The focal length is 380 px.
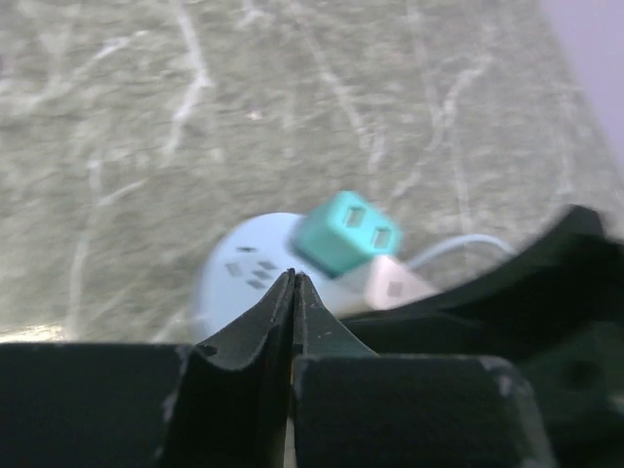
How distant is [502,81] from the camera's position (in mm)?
480

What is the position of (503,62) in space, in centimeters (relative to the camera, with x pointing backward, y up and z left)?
(-50.0, 23.0, -25.5)

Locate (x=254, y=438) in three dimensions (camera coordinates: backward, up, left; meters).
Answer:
(-0.058, -0.031, 0.009)

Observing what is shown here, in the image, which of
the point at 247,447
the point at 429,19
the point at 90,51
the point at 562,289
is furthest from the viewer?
the point at 429,19

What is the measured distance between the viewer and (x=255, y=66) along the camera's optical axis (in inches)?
11.22

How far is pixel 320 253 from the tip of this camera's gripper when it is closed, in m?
0.05

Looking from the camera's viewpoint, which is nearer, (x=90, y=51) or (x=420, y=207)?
(x=90, y=51)

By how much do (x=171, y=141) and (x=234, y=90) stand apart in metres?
0.07

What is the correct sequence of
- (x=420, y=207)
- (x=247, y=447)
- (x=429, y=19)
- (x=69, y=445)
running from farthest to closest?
1. (x=429, y=19)
2. (x=420, y=207)
3. (x=247, y=447)
4. (x=69, y=445)

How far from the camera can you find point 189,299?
20.8 centimetres

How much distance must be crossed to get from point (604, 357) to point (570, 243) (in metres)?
0.04

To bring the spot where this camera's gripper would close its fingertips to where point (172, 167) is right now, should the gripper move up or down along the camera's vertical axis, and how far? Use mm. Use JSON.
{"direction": "up", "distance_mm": 59}

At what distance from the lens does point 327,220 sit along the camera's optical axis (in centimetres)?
18.4

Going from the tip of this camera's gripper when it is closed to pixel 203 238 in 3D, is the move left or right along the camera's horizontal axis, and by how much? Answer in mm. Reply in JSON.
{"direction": "left", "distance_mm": 57}

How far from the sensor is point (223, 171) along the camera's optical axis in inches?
9.61

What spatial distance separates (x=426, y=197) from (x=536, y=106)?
0.30 meters

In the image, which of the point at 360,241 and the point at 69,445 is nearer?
the point at 69,445

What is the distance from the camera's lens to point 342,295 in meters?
0.18

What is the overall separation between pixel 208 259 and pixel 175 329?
4.2cm

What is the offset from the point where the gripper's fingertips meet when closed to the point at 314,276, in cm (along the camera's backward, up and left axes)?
(-6.7, -0.5, -0.8)

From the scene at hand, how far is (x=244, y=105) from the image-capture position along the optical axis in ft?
0.88

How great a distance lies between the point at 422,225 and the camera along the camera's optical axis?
12.60 inches

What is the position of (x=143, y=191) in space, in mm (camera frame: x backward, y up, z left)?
(-215, 25, 94)

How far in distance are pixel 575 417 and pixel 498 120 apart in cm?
44.0

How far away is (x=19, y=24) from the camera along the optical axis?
21.0 centimetres

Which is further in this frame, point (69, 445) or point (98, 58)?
point (98, 58)

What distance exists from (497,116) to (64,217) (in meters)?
0.45
